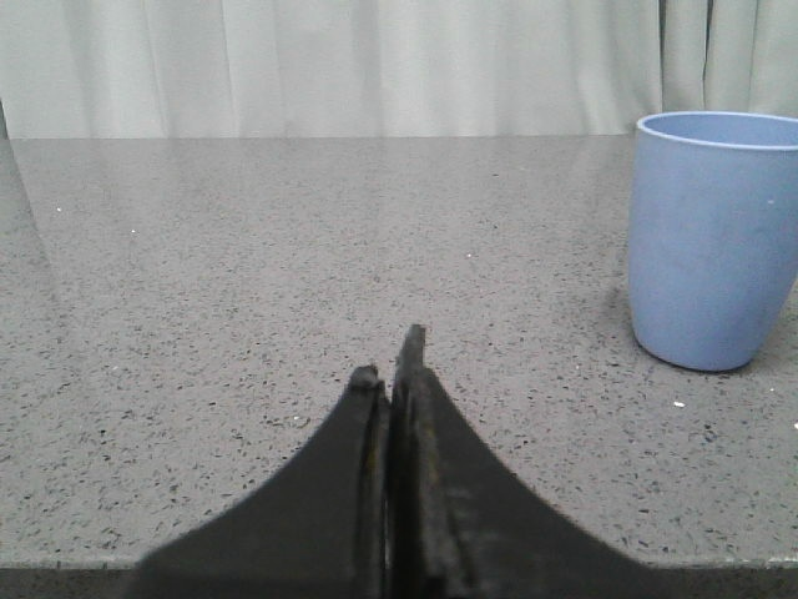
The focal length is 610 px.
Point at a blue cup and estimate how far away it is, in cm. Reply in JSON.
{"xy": [712, 237], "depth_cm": 24.6}
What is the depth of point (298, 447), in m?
0.235
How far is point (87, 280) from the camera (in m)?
0.386
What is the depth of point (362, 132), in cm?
77.0
